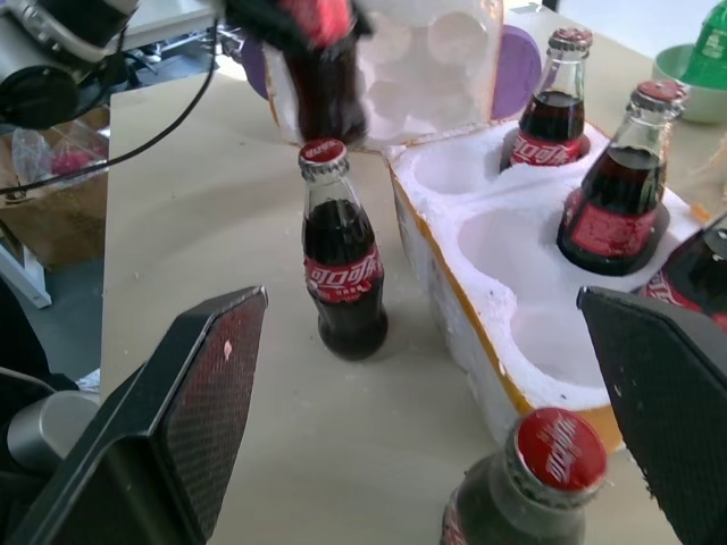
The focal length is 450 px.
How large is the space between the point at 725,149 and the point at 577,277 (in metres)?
0.249

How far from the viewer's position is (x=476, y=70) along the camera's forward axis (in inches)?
18.08

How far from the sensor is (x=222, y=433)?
0.238 ft

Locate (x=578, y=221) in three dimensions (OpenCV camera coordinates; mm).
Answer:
(145, -33, 292)

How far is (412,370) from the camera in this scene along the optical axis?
34.9 cm

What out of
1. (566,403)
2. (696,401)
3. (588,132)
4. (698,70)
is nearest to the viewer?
(696,401)

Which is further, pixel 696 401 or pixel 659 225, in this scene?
pixel 659 225

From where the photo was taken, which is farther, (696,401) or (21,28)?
(21,28)

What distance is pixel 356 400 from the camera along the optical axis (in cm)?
33.8

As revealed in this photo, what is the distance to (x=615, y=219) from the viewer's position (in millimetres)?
277

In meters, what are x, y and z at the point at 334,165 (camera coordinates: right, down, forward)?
(-0.013, -0.061, 0.256)

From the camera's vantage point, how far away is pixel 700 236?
0.743ft

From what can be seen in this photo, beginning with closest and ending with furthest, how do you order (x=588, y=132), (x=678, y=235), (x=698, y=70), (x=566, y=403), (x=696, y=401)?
(x=696, y=401), (x=566, y=403), (x=678, y=235), (x=588, y=132), (x=698, y=70)

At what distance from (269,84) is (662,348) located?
0.520m

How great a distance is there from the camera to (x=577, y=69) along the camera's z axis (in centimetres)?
31.9

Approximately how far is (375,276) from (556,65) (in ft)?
0.658

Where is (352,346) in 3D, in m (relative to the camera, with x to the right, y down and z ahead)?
(-0.004, 0.057, 0.346)

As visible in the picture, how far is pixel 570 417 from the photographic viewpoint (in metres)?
0.142

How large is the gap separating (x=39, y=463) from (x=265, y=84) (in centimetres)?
46.8

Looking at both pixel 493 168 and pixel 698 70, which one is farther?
pixel 698 70

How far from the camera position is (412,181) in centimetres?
34.2

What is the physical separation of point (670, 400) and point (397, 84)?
473 millimetres

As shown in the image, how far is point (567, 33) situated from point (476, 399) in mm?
263
